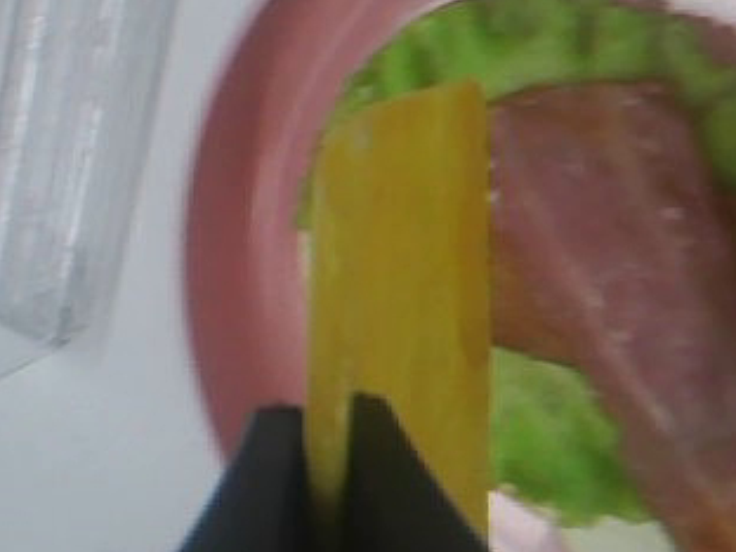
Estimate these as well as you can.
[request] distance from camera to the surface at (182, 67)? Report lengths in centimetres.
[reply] Approx. 33.3 centimetres.
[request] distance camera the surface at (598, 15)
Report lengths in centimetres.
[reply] Approx. 24.8 centimetres.
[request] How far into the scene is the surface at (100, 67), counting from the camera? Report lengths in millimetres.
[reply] Approx. 344 millimetres.
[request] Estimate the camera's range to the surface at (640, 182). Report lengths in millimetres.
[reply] Approx. 241 millimetres.
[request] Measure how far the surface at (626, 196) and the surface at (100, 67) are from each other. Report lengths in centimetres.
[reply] Approx. 17.3 centimetres.
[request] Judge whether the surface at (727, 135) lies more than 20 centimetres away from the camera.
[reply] Yes.
